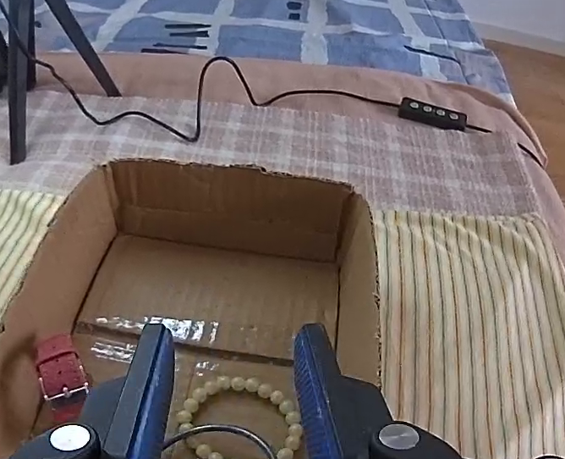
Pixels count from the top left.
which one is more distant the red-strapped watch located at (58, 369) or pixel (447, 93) Pixel (447, 93) is more distant.
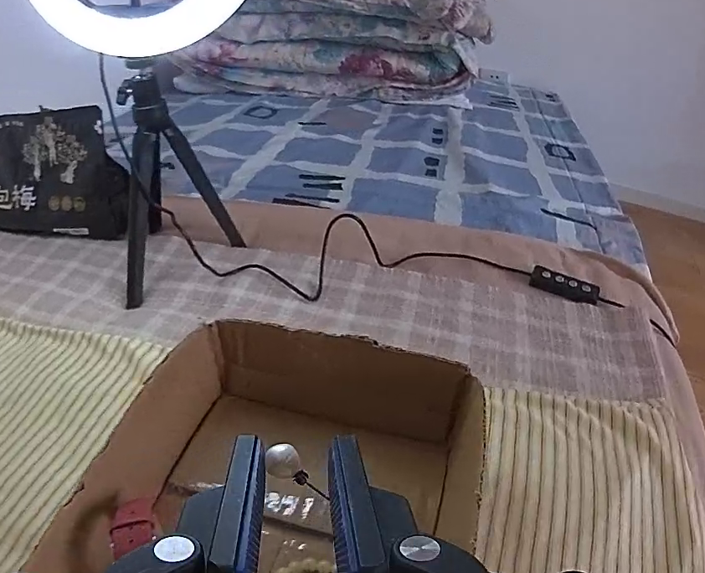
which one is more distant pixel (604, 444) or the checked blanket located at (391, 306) The checked blanket located at (391, 306) is more distant.
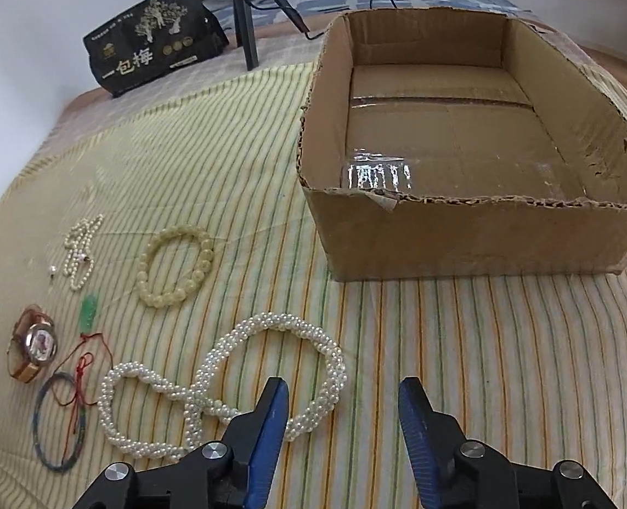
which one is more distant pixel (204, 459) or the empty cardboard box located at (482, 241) The empty cardboard box located at (482, 241) is more distant.
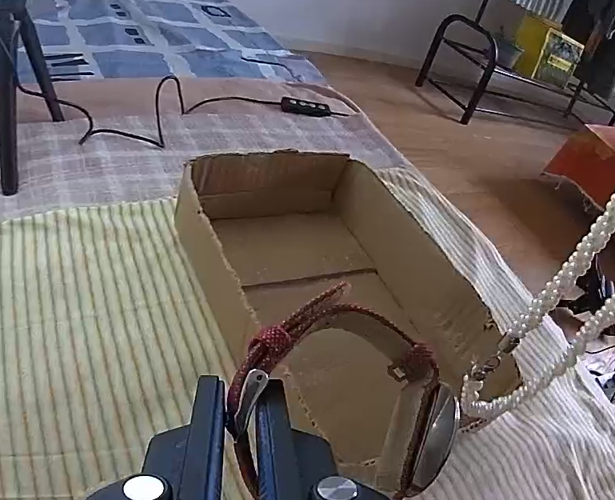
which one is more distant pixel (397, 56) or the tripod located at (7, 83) Pixel (397, 56) is more distant.
